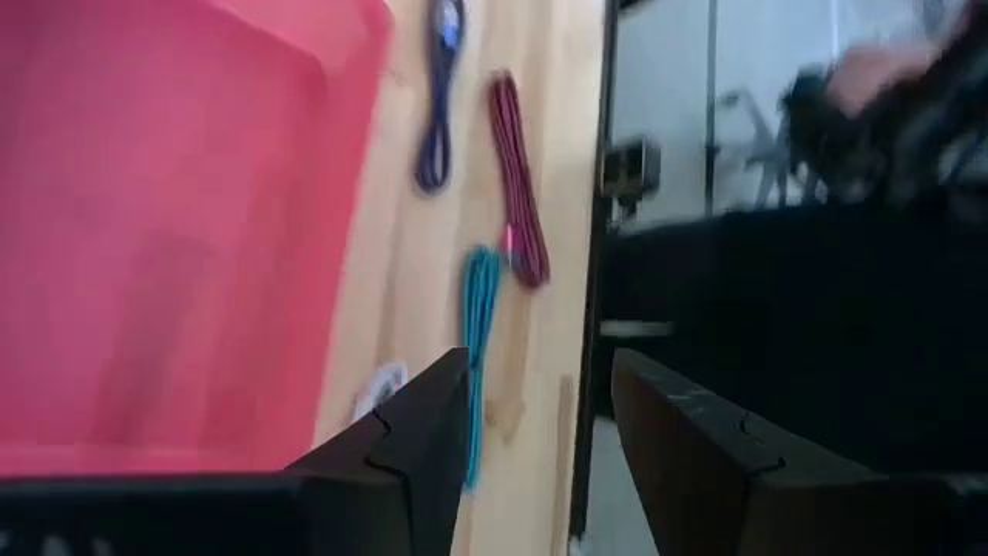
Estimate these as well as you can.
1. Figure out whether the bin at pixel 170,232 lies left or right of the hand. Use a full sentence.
Horizontally, the bin at pixel 170,232 is offset from the gripper to the left.
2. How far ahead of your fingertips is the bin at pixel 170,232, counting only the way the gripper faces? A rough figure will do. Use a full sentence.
The forward distance from the fingertips along the approach axis to the bin at pixel 170,232 is 5 inches.
